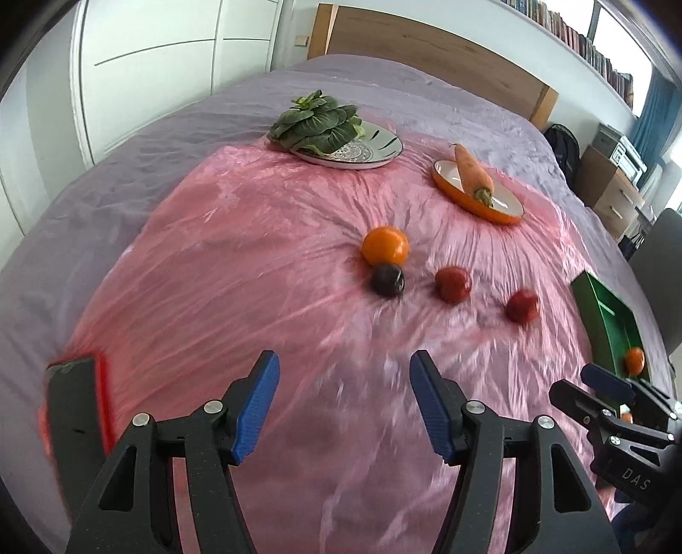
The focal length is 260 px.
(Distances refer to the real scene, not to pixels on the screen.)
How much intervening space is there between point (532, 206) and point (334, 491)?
517 millimetres

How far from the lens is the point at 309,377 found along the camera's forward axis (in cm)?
14.8

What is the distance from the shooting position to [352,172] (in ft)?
1.002

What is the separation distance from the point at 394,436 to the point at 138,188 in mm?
345

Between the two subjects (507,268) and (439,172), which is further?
(439,172)

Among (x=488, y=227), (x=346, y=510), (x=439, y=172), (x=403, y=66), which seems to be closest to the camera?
(x=346, y=510)

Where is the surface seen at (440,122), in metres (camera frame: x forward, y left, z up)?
(0.617, -0.287, 0.484)

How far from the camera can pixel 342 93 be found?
1.965ft

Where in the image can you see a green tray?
[597,315]

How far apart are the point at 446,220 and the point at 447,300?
0.407 feet

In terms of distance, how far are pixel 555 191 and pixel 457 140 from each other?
417mm

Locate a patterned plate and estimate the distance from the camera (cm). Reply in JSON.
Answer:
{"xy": [375, 149], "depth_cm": 38.7}

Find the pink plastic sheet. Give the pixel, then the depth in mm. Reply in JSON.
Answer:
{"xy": [256, 264], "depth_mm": 183}

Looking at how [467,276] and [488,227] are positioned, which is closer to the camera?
[467,276]

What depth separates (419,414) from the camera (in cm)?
14.4

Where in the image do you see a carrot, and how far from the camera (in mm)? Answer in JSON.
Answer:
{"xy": [473, 173], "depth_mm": 327}

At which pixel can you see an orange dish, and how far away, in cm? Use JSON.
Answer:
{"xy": [503, 215], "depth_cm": 30.9}

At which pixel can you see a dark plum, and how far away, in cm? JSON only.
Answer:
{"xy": [387, 279], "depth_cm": 19.6}

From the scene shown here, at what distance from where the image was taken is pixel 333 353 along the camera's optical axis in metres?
0.161

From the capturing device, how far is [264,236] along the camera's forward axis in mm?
198

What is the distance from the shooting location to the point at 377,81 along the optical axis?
857 millimetres

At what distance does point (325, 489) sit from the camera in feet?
0.362

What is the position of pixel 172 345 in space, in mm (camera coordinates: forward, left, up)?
(139, 107, -37)
